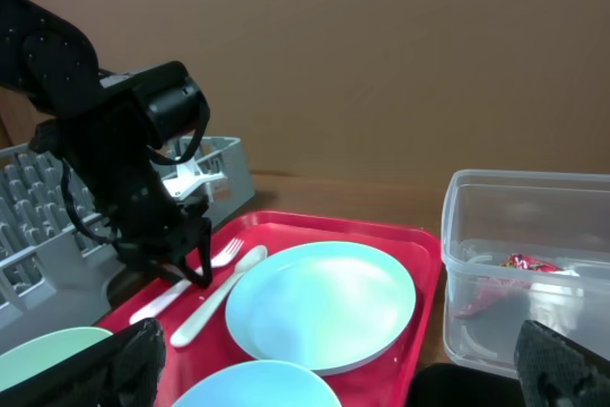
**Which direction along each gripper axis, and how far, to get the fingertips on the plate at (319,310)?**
Measured from the fingertips in the tool frame, the plate at (319,310) lies 22 mm to the left, 177 mm down and 214 mm forward.

